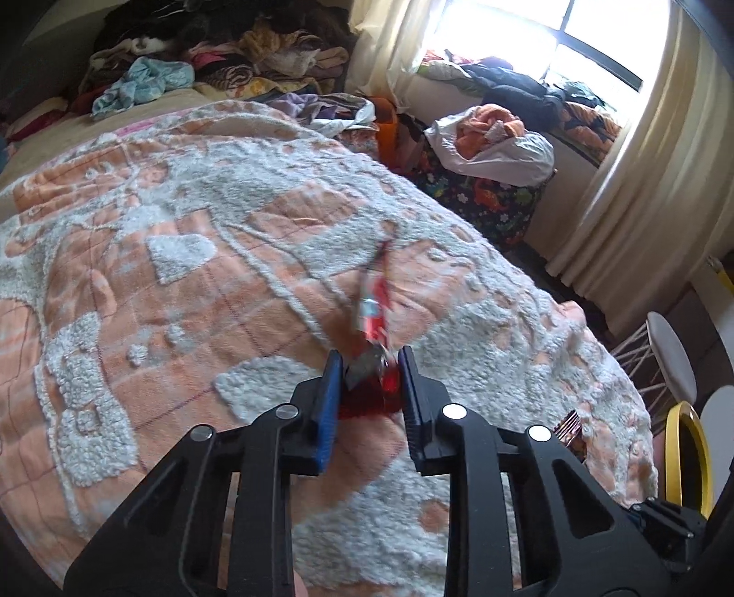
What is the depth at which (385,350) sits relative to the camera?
0.11 m

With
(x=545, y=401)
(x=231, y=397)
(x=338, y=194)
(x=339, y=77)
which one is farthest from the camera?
(x=339, y=77)

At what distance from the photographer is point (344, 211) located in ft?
0.71

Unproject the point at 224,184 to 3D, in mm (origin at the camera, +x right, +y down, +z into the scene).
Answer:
(-127, -97, 217)

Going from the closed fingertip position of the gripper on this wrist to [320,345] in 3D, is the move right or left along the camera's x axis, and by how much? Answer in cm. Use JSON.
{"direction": "left", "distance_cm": 2.2}

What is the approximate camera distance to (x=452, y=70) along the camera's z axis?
3.418ft

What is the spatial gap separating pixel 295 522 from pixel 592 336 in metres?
0.30

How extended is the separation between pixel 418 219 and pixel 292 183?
0.385ft

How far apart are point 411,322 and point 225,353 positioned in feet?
0.32

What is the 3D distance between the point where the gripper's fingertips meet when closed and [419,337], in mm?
37

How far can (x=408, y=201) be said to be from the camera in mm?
263

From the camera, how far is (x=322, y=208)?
215 millimetres

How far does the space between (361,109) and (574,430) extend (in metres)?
1.23

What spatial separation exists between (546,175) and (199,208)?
100.7cm

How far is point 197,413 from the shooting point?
0.09 m

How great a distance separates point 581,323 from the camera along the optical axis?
221 millimetres

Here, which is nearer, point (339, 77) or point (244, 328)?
point (244, 328)

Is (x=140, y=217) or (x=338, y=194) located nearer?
(x=140, y=217)

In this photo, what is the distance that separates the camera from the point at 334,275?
0.17 metres

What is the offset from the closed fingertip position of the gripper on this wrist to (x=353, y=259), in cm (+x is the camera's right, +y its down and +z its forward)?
(-0.8, -5.6, 5.0)

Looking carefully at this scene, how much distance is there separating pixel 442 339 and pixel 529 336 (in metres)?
0.08

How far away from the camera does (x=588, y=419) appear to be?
0.492 ft

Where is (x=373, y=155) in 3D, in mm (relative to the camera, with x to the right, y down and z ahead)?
(29, -602, 1135)

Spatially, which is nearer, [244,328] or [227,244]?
[244,328]

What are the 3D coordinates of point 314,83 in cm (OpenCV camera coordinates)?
(-26.4, -105.3, 112.0)

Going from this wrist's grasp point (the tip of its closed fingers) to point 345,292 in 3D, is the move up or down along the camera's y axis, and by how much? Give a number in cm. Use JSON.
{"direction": "up", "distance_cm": 3.5}

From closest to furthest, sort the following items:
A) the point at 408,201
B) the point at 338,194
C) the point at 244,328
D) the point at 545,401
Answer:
the point at 244,328 → the point at 545,401 → the point at 338,194 → the point at 408,201
